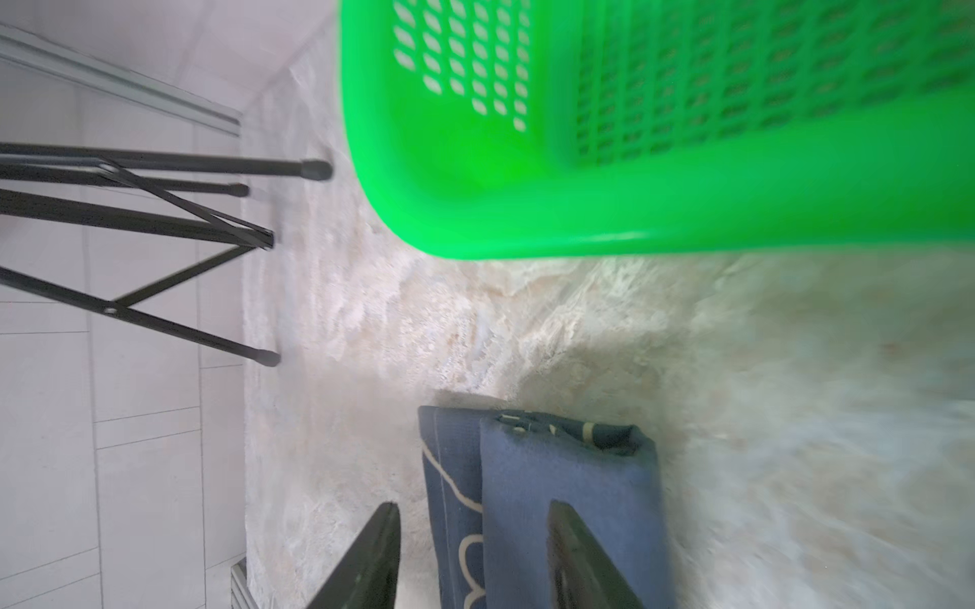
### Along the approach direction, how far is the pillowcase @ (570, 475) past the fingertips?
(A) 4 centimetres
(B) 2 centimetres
A

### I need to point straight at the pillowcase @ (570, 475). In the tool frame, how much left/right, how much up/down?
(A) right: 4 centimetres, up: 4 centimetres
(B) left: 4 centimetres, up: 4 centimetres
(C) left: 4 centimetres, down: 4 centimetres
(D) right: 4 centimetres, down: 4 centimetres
D

